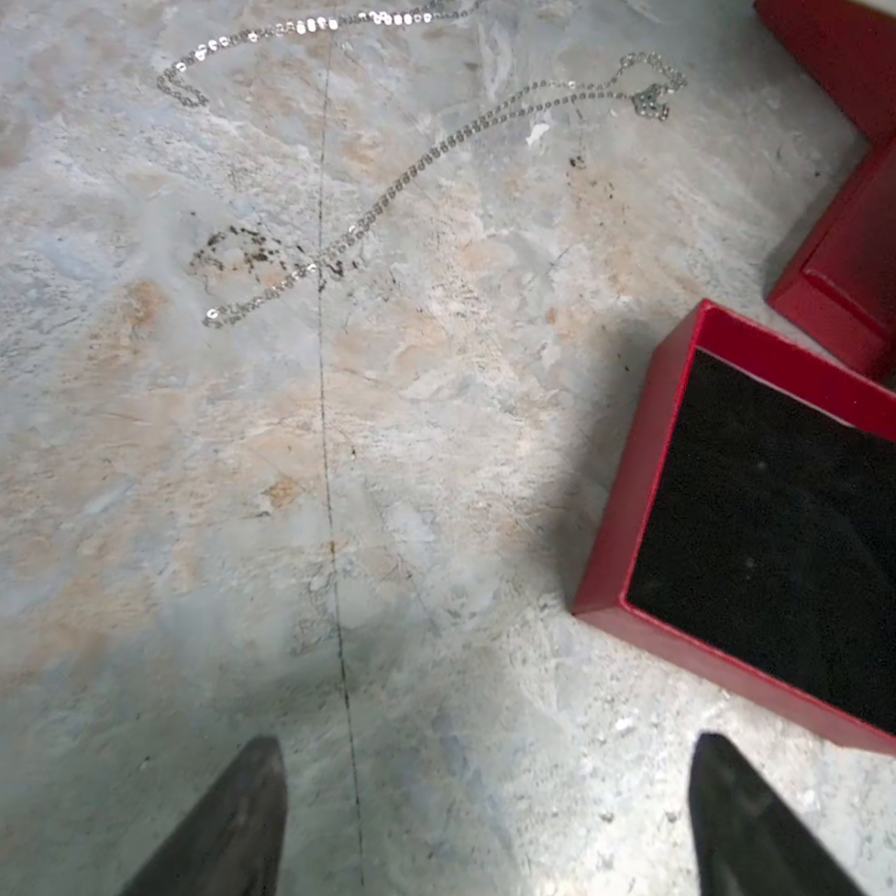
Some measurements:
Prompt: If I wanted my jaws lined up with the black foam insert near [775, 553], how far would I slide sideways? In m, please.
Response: right by 0.080 m

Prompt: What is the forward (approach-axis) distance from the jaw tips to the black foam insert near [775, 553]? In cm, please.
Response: around 7.3 cm

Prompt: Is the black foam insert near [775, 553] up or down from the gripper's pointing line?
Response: down

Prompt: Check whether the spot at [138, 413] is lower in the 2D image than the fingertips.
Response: no

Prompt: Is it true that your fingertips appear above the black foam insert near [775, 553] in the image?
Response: no

